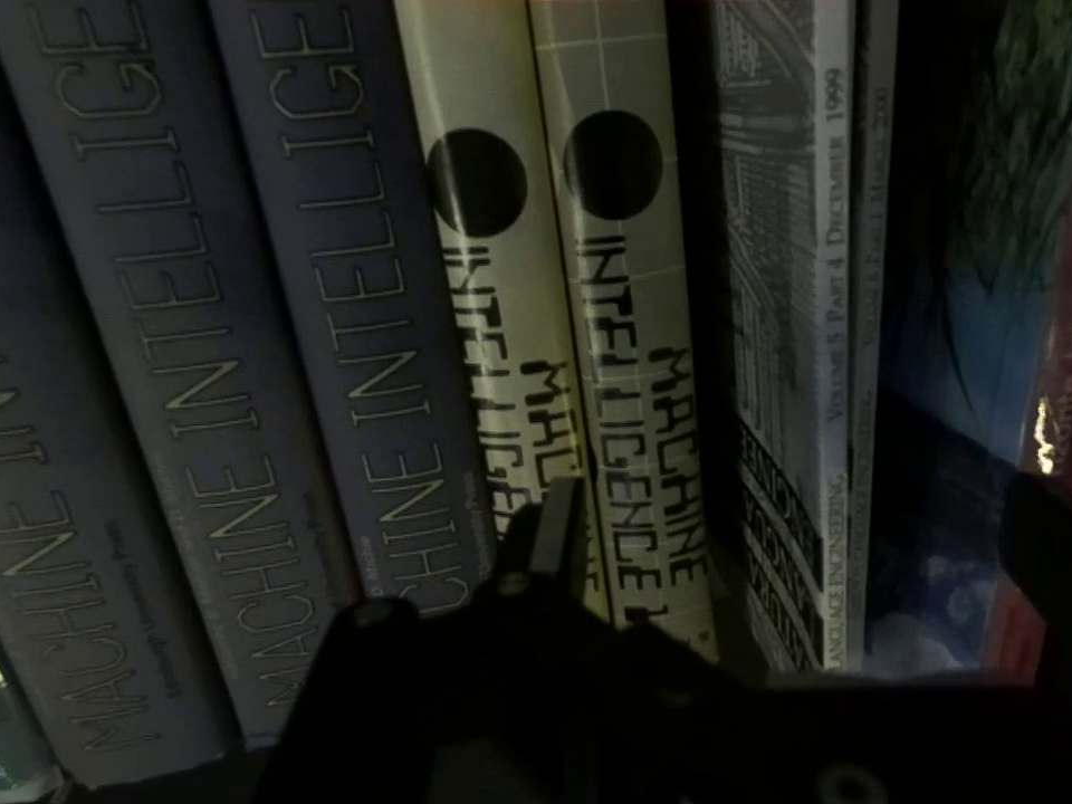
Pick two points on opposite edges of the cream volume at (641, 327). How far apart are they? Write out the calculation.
True size ≈ 2.9 cm
Endpoints: (573, 335), (690, 322)
Size in pixels = √((690 - 573)² + (335 - 322)²) = 118 px
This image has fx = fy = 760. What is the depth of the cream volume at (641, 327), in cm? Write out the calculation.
Distance from the camera = focal length · true size / size in pixels = 760 · 2.9 / 118 = 18.7 cm
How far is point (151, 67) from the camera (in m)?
0.15
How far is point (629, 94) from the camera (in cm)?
16.6
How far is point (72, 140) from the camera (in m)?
0.15
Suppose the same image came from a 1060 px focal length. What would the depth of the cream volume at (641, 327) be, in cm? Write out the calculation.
Distance from the camera = focal length · true size / size in pixels = 1060 · 2.9 / 118 = 26.1 cm
